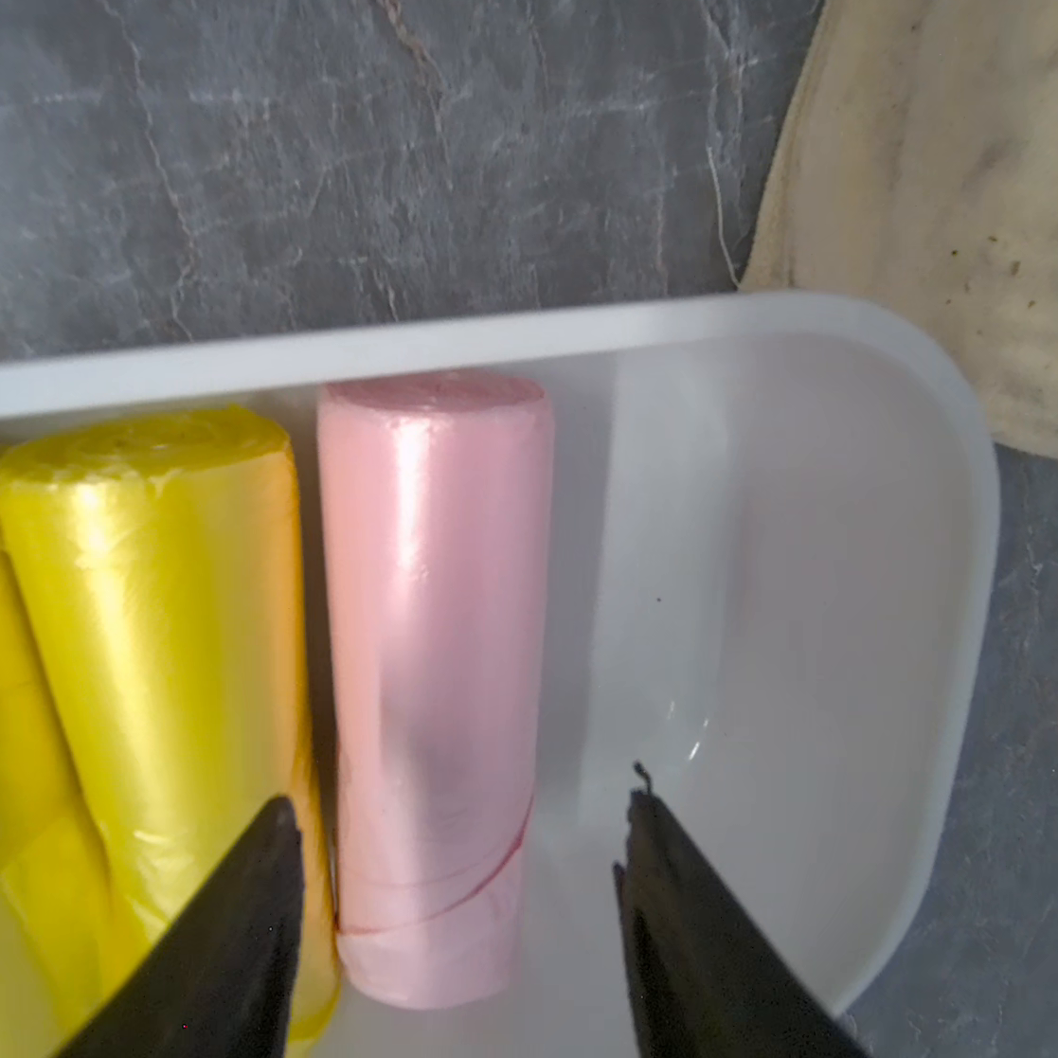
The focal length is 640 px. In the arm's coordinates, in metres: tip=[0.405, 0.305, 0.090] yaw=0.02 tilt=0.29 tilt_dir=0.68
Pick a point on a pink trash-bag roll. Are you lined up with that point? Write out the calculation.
Pink trash-bag roll: pixel (435, 613)
Spot straight below the gripper: (429, 738)
Gap right in the picture ≈ 0.000 m
Gap up in the picture ≈ 0.024 m
Picture right, in the arm's axes = (cos(yaw), sin(yaw)) = (cos(0.02), sin(0.02)) = (1.000, 0.020)
Picture up, in the arm's axes = (-sin(yaw), cos(yaw)) = (-0.020, 1.000)
Move = gap right × picture right + gap up × picture up = 0.000 × (1.000, 0.020) + 0.024 × (-0.020, 1.000) = (0.000, 0.024) m
Target = tip + move = (0.405, 0.305) + (0.000, 0.024) = (0.405, 0.329) m
Distance to move = √(0.000² + 0.024²) = 0.024 m
Lined up (within 0.02 m)? 0.024 ≥ 0.02, so no
